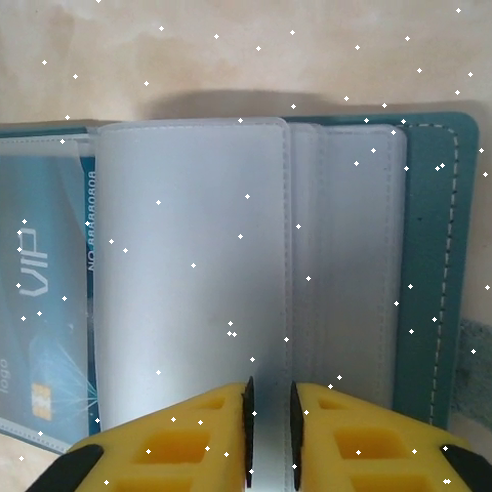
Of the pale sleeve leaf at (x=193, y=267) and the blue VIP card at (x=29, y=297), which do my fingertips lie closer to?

The pale sleeve leaf is nearer.

